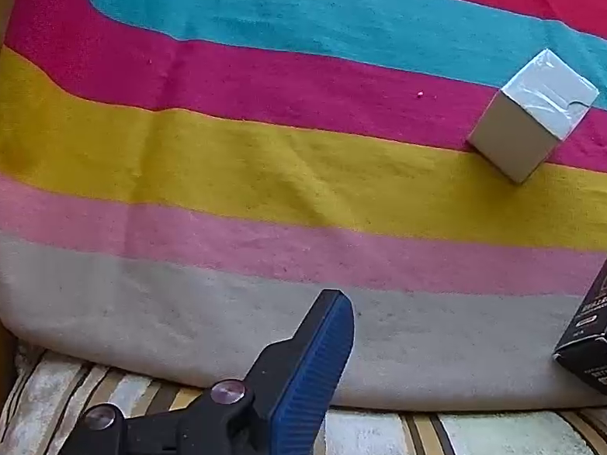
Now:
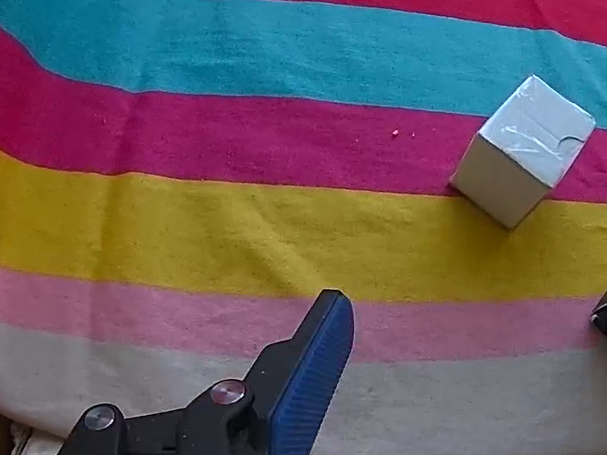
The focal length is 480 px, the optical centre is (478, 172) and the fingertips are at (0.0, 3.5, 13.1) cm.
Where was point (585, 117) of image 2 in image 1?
[591, 88]
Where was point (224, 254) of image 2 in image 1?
[261, 185]
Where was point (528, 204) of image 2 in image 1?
[534, 162]
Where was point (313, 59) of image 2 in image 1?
[346, 26]
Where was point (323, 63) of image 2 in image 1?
[355, 30]
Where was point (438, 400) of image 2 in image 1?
[451, 329]
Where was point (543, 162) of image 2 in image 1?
[555, 119]
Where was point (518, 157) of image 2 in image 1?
[533, 112]
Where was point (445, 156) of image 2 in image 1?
[463, 118]
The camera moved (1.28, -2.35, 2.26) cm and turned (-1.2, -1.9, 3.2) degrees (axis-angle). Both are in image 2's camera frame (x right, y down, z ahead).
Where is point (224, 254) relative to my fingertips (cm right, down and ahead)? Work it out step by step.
Same point in image 1: (261, 185)
Lens distortion: too large to triangulate
Depth by eye ≈ 15.3 cm
Right of the camera ≈ -9.1 cm
Down from the camera ≈ 2.9 cm
From the fingertips = (right, down, depth) - fingertips = (-9.1, 2.9, 15.3) - (0.0, 3.5, 13.1) = (-9.1, -0.6, 2.2) cm
If I closed now, would that point be between the fingertips? no
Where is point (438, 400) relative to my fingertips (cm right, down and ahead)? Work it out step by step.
Same point in image 1: (451, 329)
Lens distortion: too large to triangulate
Depth by eye ≈ 15.4 cm
Right of the camera ≈ -1.4 cm
Down from the camera ≈ 8.0 cm
From the fingertips = (right, down, depth) - fingertips = (-1.4, 8.0, 15.4) - (0.0, 3.5, 13.1) = (-1.4, 4.5, 2.3) cm
If I closed now, would that point be between the fingertips? no
